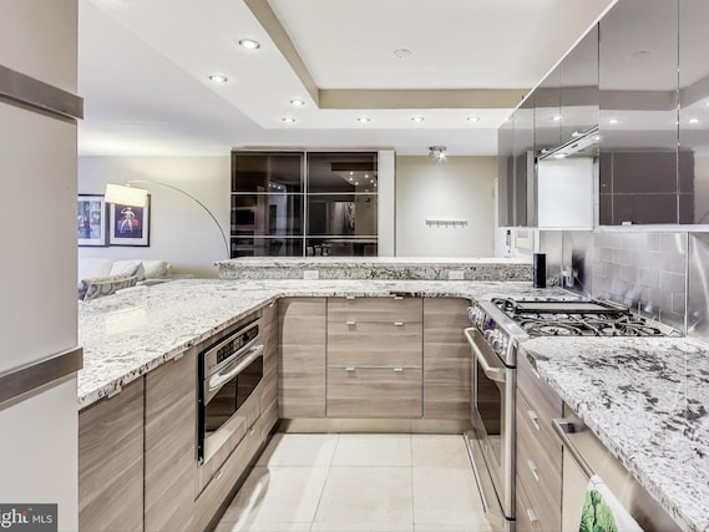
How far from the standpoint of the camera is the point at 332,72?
303 centimetres

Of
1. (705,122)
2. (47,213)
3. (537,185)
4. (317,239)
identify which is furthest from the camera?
(317,239)

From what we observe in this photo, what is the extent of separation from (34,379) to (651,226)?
158 cm

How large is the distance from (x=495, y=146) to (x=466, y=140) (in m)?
0.68

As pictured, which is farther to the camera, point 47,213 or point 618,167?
point 618,167

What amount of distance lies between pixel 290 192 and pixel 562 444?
4.96 m

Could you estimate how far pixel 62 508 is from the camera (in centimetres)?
76

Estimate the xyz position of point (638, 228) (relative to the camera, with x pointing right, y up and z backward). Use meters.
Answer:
(0.93, 0.12, -1.31)

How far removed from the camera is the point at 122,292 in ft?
8.44

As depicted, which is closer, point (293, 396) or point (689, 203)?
point (689, 203)

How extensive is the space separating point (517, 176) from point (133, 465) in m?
2.66

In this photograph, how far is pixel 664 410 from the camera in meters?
0.87

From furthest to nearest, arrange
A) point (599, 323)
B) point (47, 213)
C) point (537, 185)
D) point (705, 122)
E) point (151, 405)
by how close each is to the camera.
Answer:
point (537, 185) > point (599, 323) > point (151, 405) > point (705, 122) > point (47, 213)

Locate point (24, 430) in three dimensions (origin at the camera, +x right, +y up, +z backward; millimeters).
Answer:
(-519, -259, -667)

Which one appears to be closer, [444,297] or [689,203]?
[689,203]

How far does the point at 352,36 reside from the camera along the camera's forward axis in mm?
2473

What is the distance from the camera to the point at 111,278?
2.53 metres

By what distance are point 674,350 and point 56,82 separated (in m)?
1.78

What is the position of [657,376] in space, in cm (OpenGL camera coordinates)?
(82, -30, -108)

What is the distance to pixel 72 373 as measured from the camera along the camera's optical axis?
2.57 feet

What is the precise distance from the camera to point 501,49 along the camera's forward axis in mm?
2601

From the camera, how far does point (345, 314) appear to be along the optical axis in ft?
8.72

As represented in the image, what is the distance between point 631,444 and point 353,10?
89.7 inches
